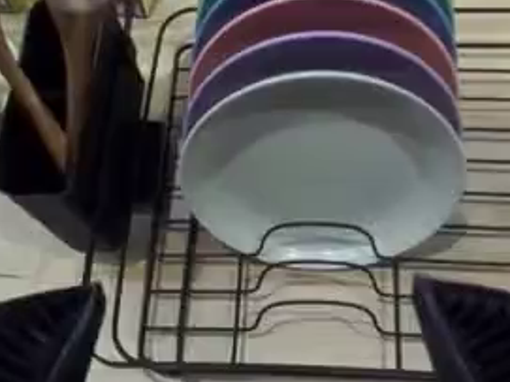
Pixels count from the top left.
* **the white plate at (322, 147) breadth:** 17.1 cm
* **distance camera to the dark utensil holder at (79, 204):** 41.0 cm
